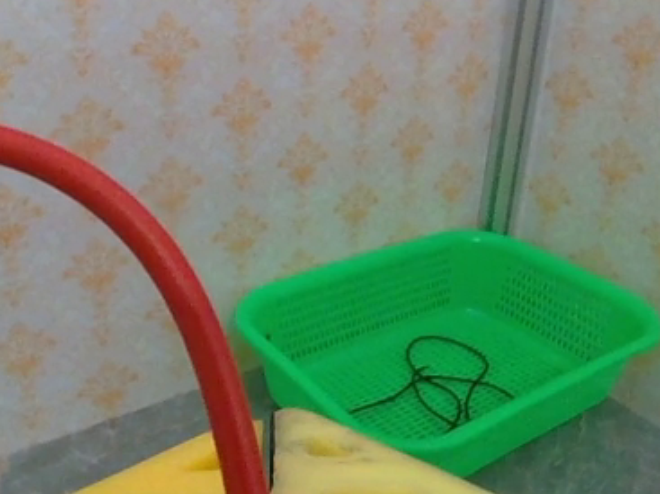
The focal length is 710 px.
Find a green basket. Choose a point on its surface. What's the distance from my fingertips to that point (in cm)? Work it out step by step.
Where the fingertips would meet: at (280, 451), depth: about 9.4 cm
Green basket: at (554, 327), depth: about 77.6 cm
Forward = object depth - fingertip depth = 77.6 - 9.4 = 68.2 cm
Right of the fingertips: about 31.0 cm
Down from the fingertips: about 11.7 cm
Straight-line distance = sqrt(forward^2 + right^2 + down^2) = sqrt(68.2^2 + 31.0^2 + 11.7^2) = 75.8 cm
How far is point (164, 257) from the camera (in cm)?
6.0
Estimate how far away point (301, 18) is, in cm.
64.4
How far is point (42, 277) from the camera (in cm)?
59.0
